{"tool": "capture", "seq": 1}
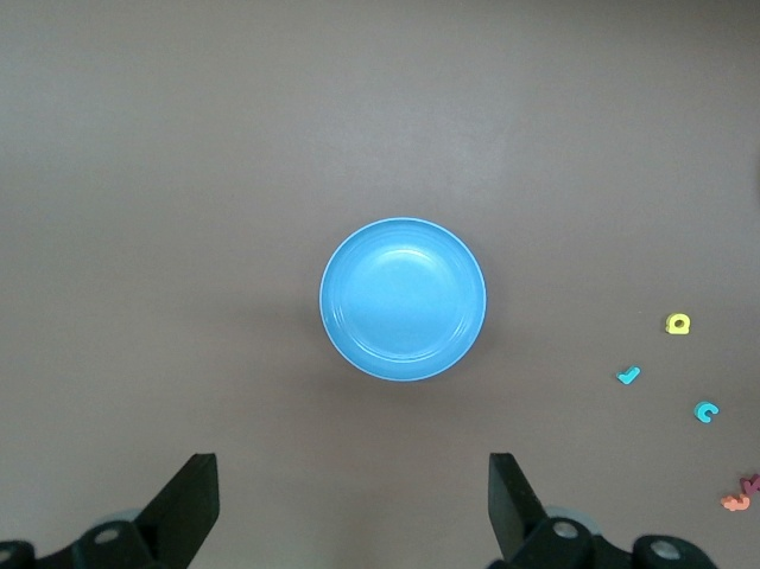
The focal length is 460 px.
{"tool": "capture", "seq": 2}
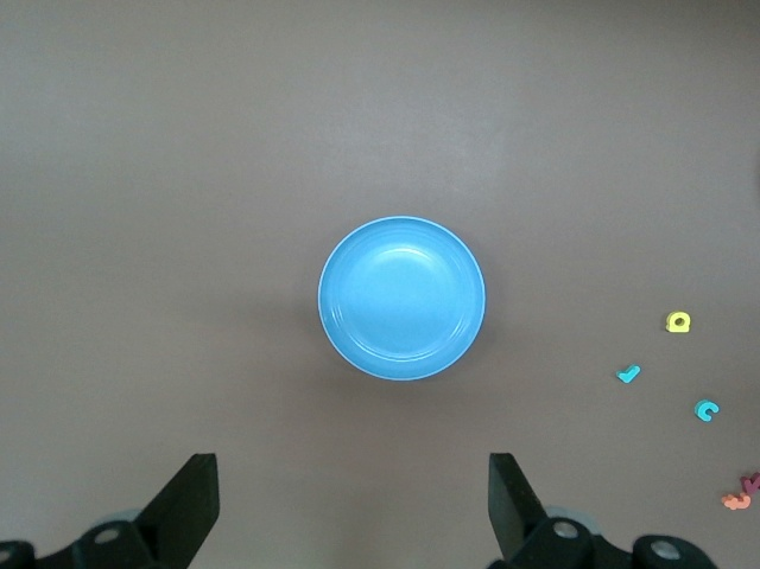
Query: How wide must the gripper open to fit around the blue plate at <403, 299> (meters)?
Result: 0.198 meters.
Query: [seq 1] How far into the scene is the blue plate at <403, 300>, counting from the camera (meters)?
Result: 0.564 meters.
